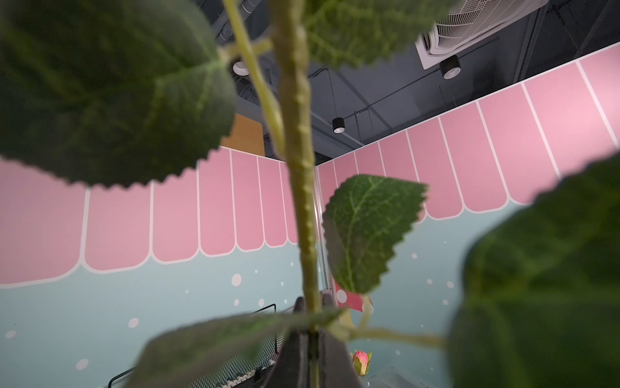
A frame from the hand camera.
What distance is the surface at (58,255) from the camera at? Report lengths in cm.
37.1 cm
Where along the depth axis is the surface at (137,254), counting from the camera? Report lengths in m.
0.456 m
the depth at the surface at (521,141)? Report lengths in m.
0.582 m
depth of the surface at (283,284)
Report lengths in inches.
29.3 in
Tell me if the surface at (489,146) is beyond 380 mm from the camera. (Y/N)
Y
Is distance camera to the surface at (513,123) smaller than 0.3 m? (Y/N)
N
